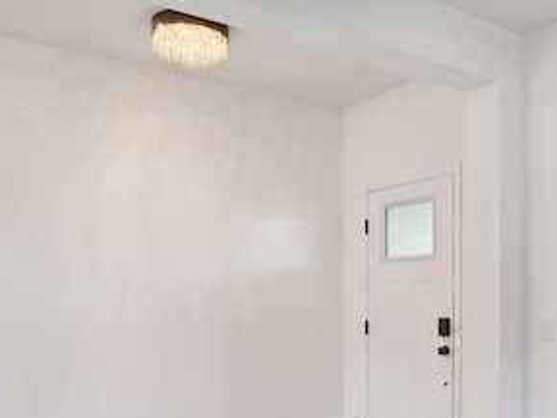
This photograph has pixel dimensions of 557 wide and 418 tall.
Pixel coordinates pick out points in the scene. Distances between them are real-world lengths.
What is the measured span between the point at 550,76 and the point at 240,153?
2.20 metres

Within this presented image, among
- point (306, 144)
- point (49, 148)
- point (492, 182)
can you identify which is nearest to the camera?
point (492, 182)

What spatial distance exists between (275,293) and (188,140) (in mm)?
1231

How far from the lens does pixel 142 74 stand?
429 centimetres

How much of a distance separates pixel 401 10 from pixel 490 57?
63 centimetres

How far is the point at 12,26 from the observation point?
3.79 meters

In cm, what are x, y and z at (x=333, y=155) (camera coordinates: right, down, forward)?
(46, -41, 495)

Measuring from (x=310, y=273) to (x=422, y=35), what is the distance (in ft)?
7.29

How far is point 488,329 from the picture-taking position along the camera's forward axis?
3.18 meters

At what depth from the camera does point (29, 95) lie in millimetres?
3970

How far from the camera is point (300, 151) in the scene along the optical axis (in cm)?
481

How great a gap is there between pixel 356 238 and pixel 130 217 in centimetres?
167

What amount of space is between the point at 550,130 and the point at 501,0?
0.71 metres

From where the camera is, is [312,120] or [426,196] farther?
[312,120]

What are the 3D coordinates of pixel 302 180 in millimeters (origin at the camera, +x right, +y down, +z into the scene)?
(206, -205, 4791)

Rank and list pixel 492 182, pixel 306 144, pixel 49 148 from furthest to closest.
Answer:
pixel 306 144 > pixel 49 148 > pixel 492 182

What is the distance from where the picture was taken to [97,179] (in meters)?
4.09

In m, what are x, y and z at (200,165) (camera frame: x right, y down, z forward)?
(-0.51, -0.28, 4.41)

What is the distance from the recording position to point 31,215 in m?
3.90

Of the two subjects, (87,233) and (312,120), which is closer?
(87,233)

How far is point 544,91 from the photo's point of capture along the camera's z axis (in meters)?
3.27

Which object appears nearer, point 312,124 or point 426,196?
point 426,196

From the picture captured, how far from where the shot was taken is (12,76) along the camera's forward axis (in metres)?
3.94
